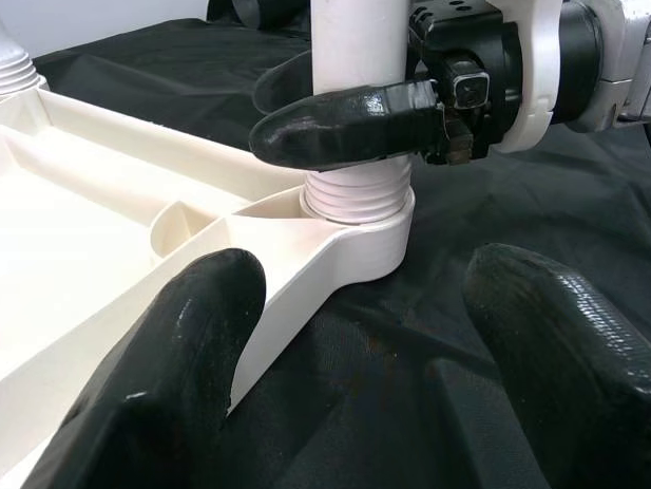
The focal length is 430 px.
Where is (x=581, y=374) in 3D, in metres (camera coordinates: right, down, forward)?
(0.037, 0.019, 0.062)

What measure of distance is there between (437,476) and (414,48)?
0.511 feet

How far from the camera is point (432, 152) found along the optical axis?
6.47 inches

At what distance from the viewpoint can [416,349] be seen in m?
0.19

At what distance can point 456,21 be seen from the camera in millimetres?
149

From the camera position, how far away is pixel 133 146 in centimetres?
27.4

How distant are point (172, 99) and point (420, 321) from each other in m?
0.34

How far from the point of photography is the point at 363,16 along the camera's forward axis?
0.478ft

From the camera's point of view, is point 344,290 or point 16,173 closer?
point 344,290

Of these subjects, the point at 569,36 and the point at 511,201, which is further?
the point at 511,201

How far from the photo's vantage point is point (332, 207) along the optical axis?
7.58 inches

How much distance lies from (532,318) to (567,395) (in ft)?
0.04

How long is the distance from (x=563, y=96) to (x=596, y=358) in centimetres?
13.6

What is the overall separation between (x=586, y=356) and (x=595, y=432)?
11 millimetres

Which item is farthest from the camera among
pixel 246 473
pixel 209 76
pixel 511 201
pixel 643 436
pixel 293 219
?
pixel 209 76

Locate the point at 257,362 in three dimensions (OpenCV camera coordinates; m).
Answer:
(-0.027, 0.047, 0.171)

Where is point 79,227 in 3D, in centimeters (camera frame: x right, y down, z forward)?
(-14.6, -1.0, 25.7)

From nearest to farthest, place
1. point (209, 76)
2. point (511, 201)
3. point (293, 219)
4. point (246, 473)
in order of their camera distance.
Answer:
point (246, 473) → point (293, 219) → point (511, 201) → point (209, 76)

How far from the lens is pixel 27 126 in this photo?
0.30 metres

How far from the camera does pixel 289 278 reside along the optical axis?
169mm

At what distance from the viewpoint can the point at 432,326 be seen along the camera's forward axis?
199 millimetres

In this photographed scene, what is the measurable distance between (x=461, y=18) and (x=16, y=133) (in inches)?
11.75

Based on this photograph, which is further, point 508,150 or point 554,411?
point 508,150
